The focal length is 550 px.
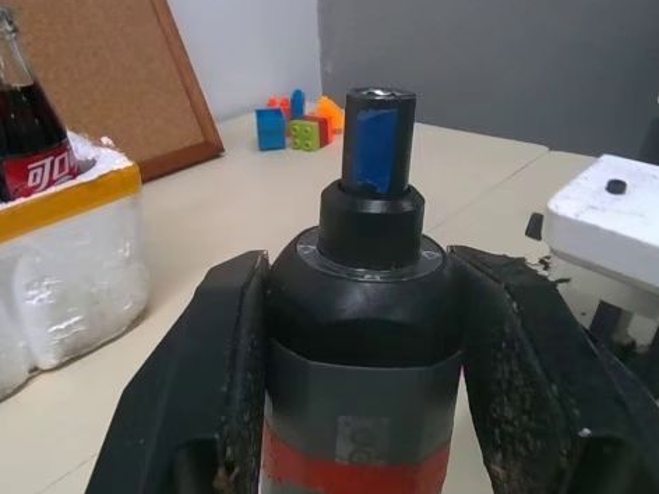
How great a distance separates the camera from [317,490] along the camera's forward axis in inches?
3.60

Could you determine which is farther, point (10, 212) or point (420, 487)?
point (10, 212)

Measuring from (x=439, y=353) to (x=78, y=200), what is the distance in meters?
0.237

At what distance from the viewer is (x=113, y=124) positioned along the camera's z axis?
53.2cm

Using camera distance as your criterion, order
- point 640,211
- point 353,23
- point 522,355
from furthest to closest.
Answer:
point 353,23
point 640,211
point 522,355

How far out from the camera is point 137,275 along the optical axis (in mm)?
317

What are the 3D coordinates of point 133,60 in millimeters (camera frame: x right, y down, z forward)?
(-201, -191, 549)

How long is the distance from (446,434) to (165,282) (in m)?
0.309

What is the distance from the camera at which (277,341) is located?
0.088 metres

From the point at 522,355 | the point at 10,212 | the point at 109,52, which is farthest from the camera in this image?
the point at 109,52

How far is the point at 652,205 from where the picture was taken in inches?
6.52

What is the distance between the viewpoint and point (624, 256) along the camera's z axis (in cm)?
15.7

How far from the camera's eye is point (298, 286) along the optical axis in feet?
0.283

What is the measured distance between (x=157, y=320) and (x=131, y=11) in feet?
1.217

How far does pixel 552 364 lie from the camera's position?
6.5cm

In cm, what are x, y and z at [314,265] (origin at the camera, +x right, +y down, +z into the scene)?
(-0.2, 0.3, 8.7)

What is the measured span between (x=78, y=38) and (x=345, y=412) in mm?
543

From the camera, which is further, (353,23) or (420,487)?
(353,23)

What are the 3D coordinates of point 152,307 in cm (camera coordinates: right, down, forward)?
(-11.2, 3.9, 35.1)

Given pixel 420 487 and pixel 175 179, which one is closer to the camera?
pixel 420 487

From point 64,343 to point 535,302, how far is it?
279 millimetres

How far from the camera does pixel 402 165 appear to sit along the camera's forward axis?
0.271 feet

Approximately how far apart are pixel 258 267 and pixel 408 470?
40mm
